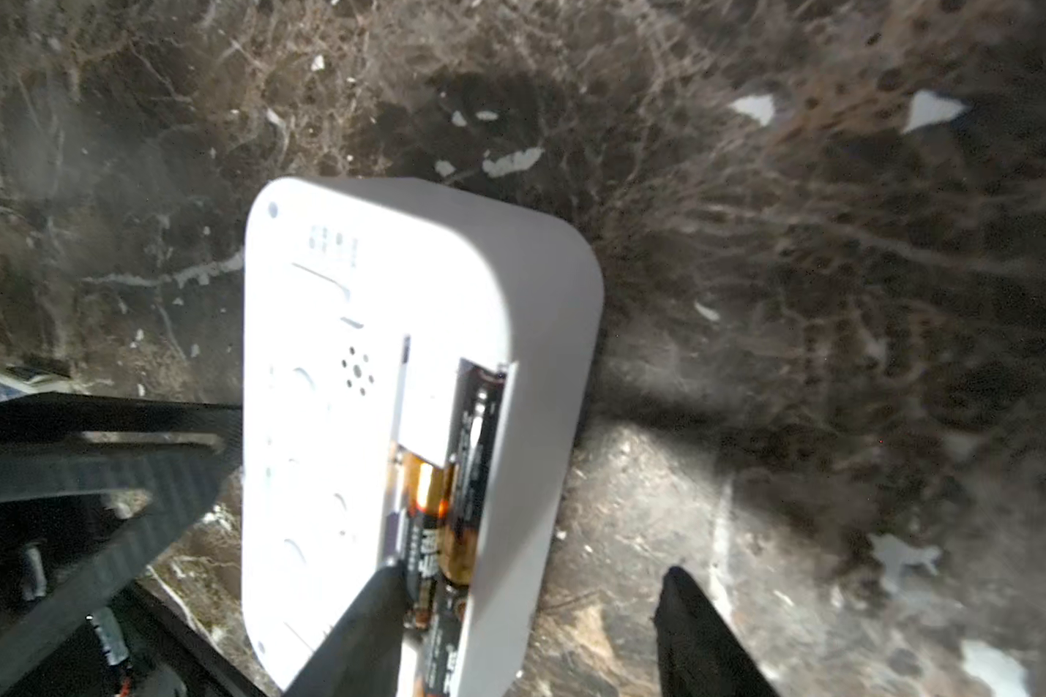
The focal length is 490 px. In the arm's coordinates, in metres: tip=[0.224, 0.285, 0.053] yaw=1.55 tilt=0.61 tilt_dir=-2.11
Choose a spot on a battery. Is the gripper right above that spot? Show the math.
Battery: at (482, 401)
Going straight down, the gripper lands at: (611, 484)
Error right in the picture ≈ -0.008 m
Error up in the picture ≈ 0.035 m
Picture right, in the arm's axes = (cos(yaw), sin(yaw)) = (cos(1.55), sin(1.55)) = (0.021, 1.000)
Picture up, in the arm's axes = (-sin(yaw), cos(yaw)) = (-1.000, 0.021)
Move = error right × picture right + error up × picture up = -0.008 × (0.021, 1.000) + 0.035 × (-1.000, 0.021) = (-0.035, -0.007) m
Target = tip + move = (0.224, 0.285) + (-0.035, -0.007) = (0.189, 0.278) m
Distance to move = √((-0.035)² + (-0.007)²) = 0.036 m
Lined up (within 0.02 m)? 0.036 ≥ 0.02, so no
